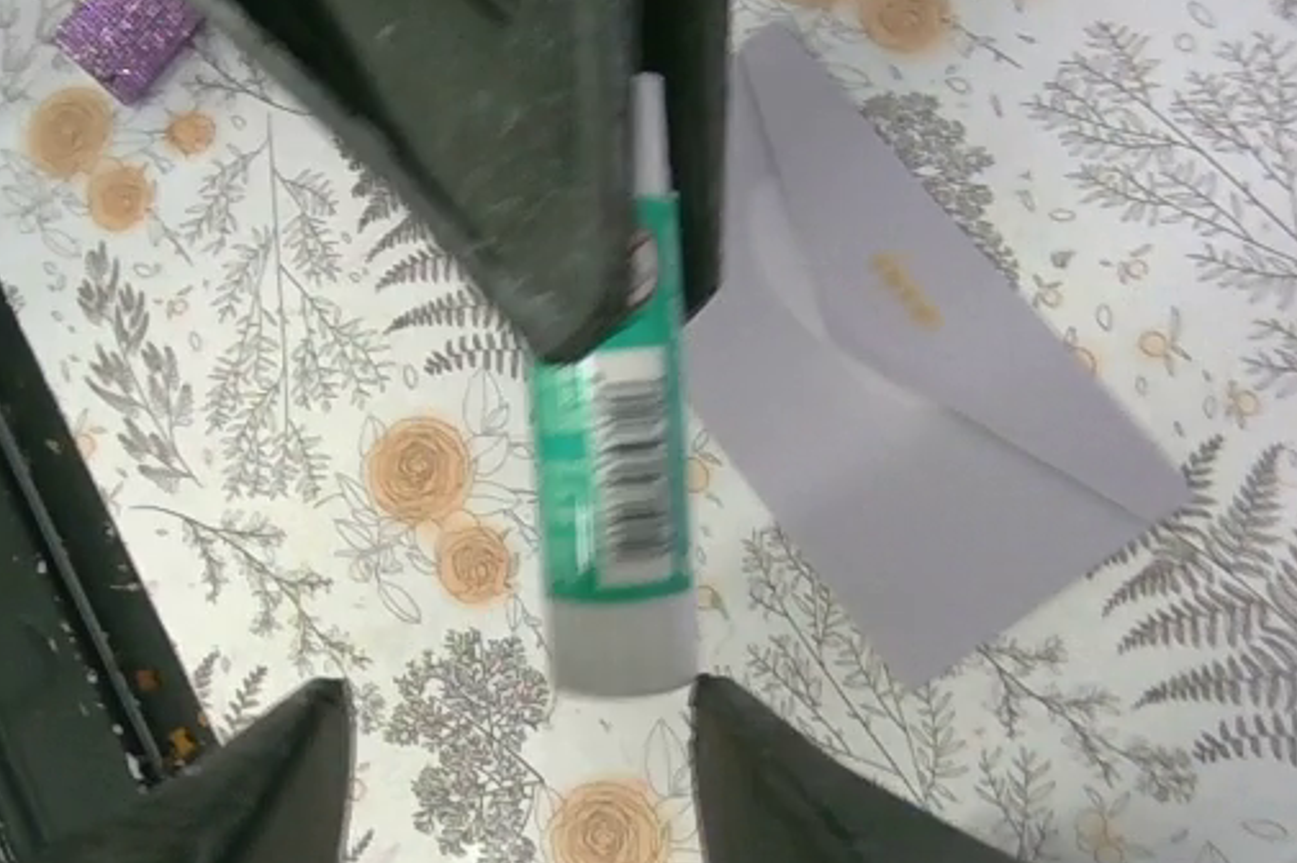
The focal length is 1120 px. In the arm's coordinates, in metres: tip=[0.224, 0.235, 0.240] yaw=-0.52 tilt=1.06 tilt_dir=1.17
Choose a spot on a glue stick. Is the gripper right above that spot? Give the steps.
Glue stick: at (607, 409)
Spot straight below the gripper: (673, 732)
Gap right in the picture ≈ 0.016 m (measured parallel to the ground, though from here the point appears left of the landing spot)
Gap up in the picture ≈ 0.032 m
Picture right, in the arm's axes = (cos(yaw), sin(yaw)) = (cos(-0.52), sin(-0.52)) = (0.868, -0.497)
Picture up, in the arm's axes = (-sin(yaw), cos(yaw)) = (0.497, 0.868)
Move = gap right * picture right + gap up * picture up = 0.016 * (0.868, -0.497) + 0.032 * (0.497, 0.868) = (0.030, 0.020) m
New position = tip + move = (0.224, 0.235) + (0.030, 0.020) = (0.254, 0.255) m
Length of the move = sqrt(0.030^2 + 0.020^2) = 0.036 m
Lined up (within 0.02 m)? 0.036 >= 0.02, so no
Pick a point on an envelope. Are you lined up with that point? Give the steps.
Envelope: at (956, 473)
Spot straight below the gripper: (673, 732)
Gap right in the picture ≈ 0.096 m
Gap up in the picture ≈ 0.084 m
Picture right, in the arm's axes = (cos(yaw), sin(yaw)) = (cos(-0.52), sin(-0.52)) = (0.868, -0.497)
Picture up, in the arm's axes = (-sin(yaw), cos(yaw)) = (0.497, 0.868)
Move = gap right * picture right + gap up * picture up = 0.096 * (0.868, -0.497) + 0.084 * (0.497, 0.868) = (0.125, 0.025) m
New position = tip + move = (0.224, 0.235) + (0.125, 0.025) = (0.349, 0.260) m
Length of the move = sqrt(0.125^2 + 0.025^2) = 0.127 m
Lined up (within 0.02 m)? 0.127 >= 0.02, so no
